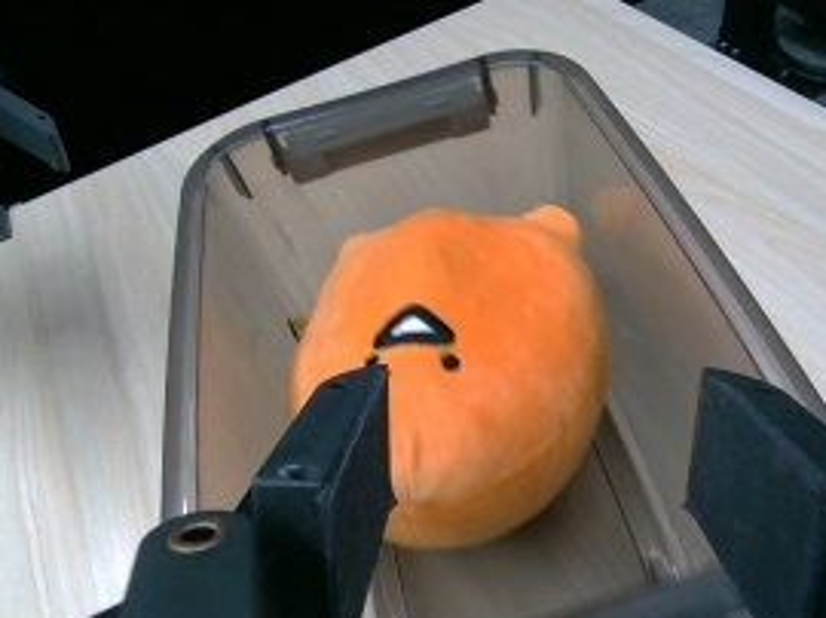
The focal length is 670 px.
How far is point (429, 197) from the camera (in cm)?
31.4
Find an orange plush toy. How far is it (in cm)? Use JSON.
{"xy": [460, 301], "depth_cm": 22.5}
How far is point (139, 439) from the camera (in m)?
0.351
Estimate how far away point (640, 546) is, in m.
0.276
